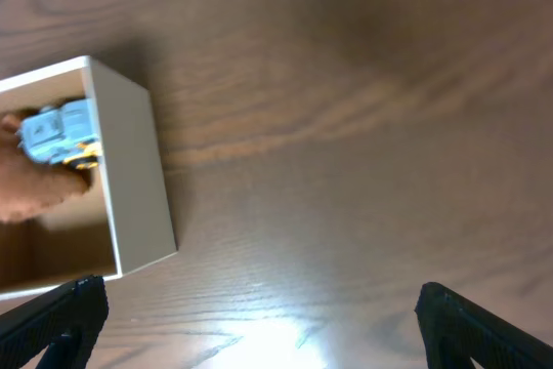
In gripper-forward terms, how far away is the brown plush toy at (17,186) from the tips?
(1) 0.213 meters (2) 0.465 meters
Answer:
(1)
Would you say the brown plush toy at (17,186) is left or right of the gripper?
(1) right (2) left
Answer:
(2)
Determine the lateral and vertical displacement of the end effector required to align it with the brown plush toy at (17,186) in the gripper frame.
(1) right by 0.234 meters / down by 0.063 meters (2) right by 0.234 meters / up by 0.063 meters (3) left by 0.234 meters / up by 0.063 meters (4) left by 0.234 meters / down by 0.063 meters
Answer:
(4)
